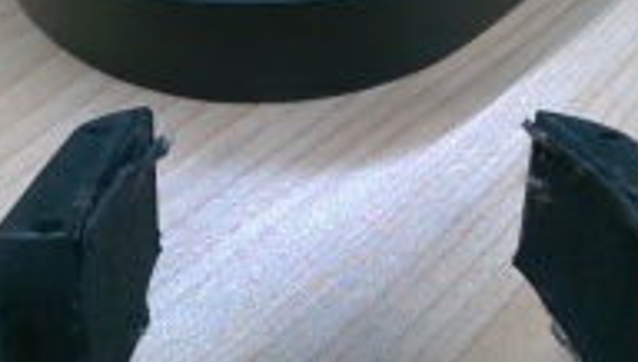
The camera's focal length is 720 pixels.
Are the camera and the spot at pixel (58, 48) less than 8.2 centimeters apart? True or false?
false
Tell me the distance from the camera to the spot at pixel (274, 11). In cm, please. Round it.
About 13 centimeters from the camera.
Let me check the distance from the spot at pixel (274, 11) to the spot at pixel (440, 237). In cm, please. Round it.
It comes to 5 centimeters.
Am I right that the spot at pixel (440, 237) is closer to the camera than the spot at pixel (606, 240), or not? True or false?
false
Please report the distance between the lens and the spot at pixel (410, 267). In cm, please. Round it.
The camera is 14 centimeters from the spot at pixel (410, 267).
